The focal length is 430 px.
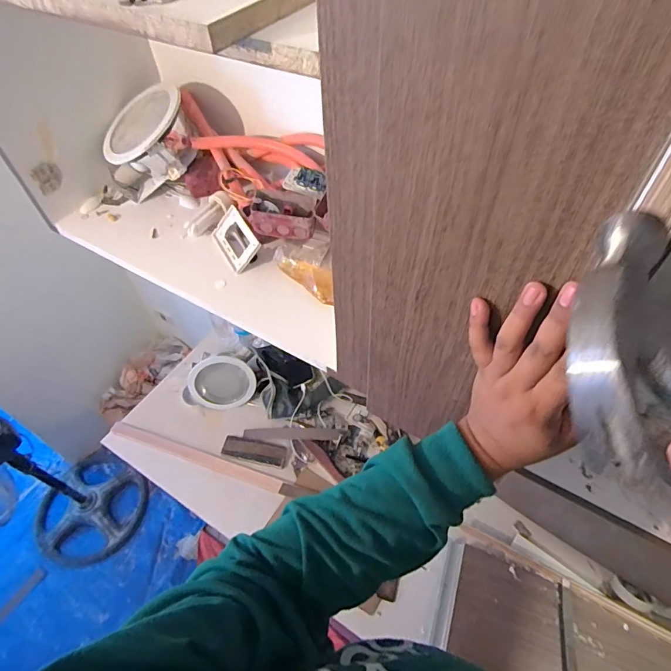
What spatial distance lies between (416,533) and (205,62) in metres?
0.98

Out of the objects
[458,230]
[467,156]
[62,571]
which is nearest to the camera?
[467,156]

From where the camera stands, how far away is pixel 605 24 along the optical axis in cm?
19.3

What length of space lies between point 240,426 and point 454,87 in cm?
109.6

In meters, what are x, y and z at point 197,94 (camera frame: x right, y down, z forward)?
(-0.277, -0.482, 0.868)

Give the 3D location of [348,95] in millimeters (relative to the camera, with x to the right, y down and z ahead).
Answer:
(9, -171, 310)

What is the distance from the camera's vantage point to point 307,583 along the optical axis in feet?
1.17

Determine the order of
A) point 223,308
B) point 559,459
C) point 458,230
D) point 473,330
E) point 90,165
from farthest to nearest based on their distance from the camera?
1. point 90,165
2. point 223,308
3. point 559,459
4. point 473,330
5. point 458,230

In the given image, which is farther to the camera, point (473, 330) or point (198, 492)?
point (198, 492)

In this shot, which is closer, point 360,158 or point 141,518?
point 360,158

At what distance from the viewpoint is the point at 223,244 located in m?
0.77

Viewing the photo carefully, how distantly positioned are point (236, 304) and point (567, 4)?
0.60m

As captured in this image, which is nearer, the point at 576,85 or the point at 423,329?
the point at 576,85

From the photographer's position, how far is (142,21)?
361 millimetres

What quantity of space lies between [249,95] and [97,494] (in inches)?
72.05

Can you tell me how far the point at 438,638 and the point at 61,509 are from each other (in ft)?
5.94

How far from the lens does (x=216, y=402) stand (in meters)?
1.22

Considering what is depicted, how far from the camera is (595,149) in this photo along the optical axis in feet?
0.75

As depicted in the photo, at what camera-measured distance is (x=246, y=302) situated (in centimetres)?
72.9

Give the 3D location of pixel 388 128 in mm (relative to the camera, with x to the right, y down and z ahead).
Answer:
(35, -136, 285)

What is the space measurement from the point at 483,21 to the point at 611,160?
97 mm

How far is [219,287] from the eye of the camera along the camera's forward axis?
720mm

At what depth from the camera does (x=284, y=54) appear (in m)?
0.36
